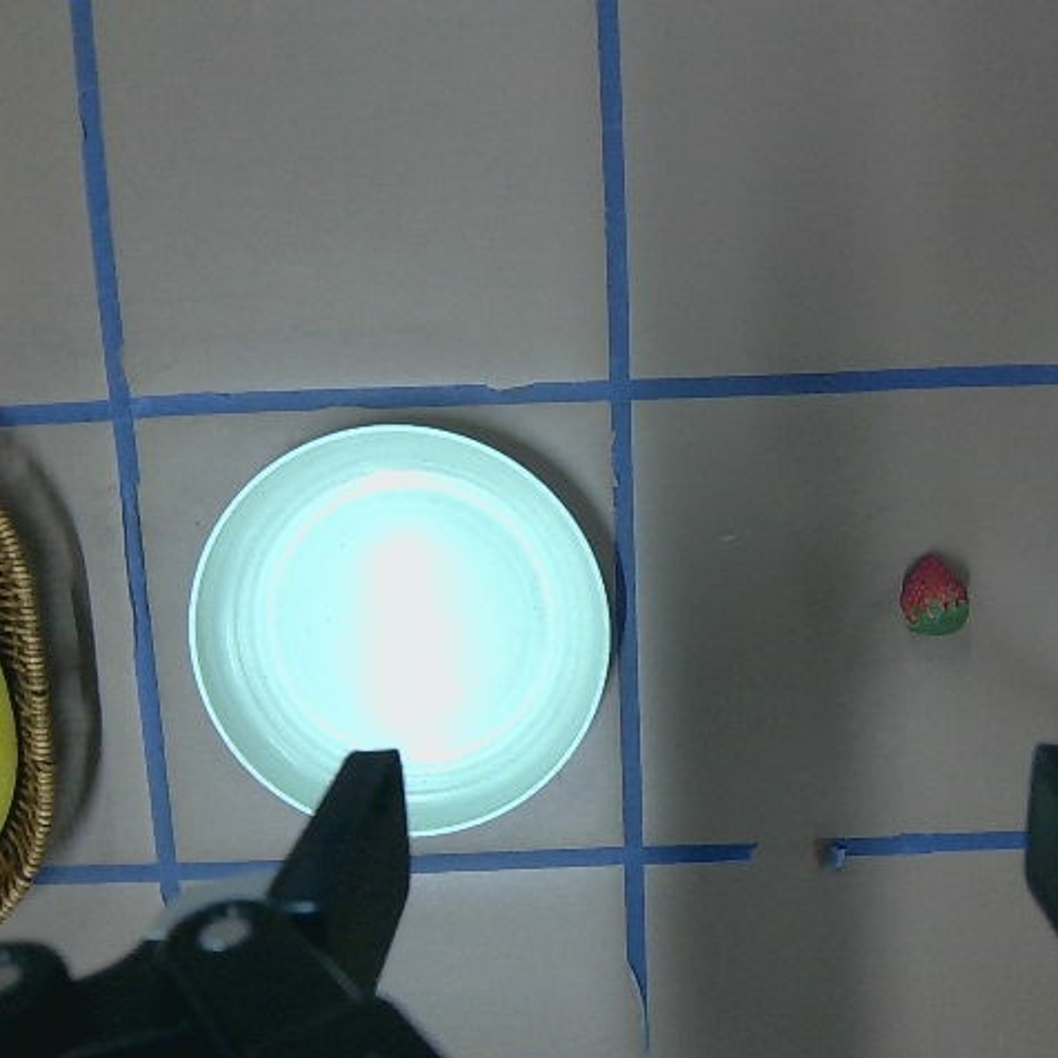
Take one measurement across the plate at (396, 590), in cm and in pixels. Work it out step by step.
Actual span ≈ 19.7 cm
Opposite edges: (194, 581), (604, 671)
Span in pixels = √((604 - 194)² + (671 - 581)²) = 420 px
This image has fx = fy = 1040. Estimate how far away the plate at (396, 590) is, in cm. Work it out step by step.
Depth = focal length · actual span / span in pixels = 1040 · 19.7 / 420 = 48.8 cm
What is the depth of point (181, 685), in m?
0.51
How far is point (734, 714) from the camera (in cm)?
51.8
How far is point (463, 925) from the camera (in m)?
0.53
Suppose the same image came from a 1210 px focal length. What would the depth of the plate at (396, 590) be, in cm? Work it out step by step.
Depth = focal length · actual span / span in pixels = 1210 · 19.7 / 420 = 56.8 cm
